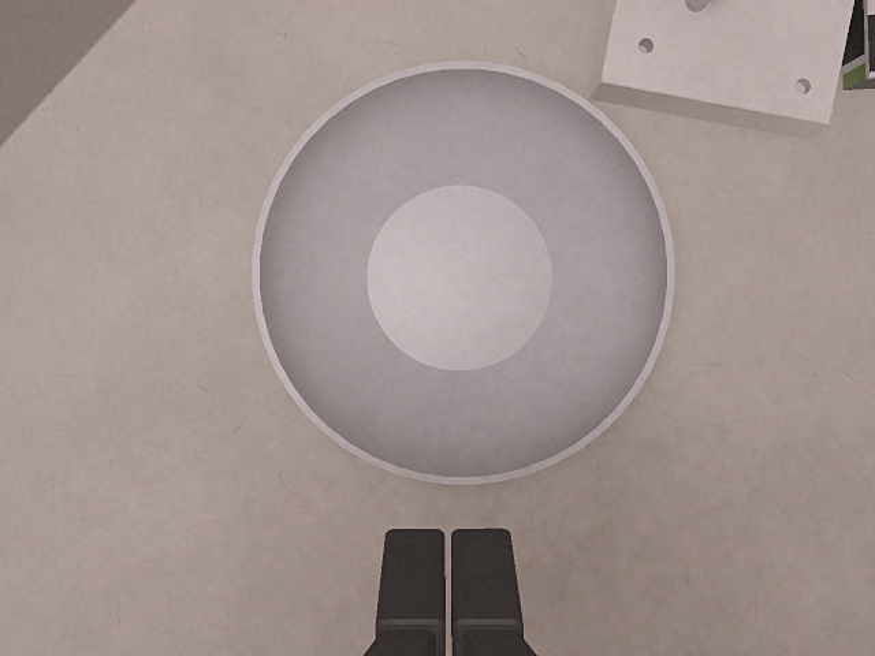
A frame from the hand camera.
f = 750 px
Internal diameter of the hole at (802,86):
6 millimeters
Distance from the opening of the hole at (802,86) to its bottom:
5 millimeters
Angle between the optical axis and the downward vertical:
2°
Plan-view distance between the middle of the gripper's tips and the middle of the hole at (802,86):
185 millimeters
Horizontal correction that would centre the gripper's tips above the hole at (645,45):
161 millimeters
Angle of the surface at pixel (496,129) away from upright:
43°
